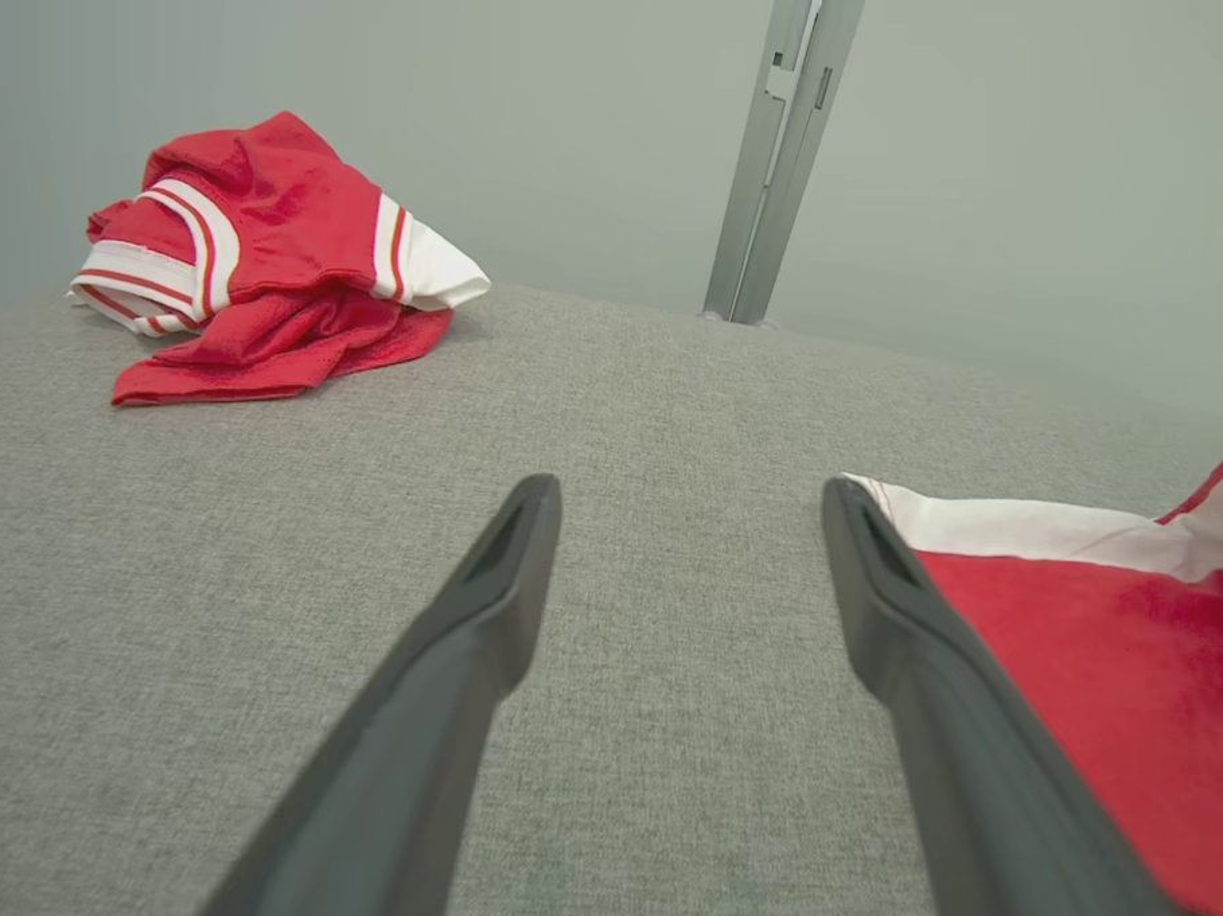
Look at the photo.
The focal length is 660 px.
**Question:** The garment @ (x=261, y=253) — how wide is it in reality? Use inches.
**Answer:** roughly 5.9 inches

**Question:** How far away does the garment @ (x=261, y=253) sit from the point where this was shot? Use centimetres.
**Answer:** roughly 29.4 centimetres

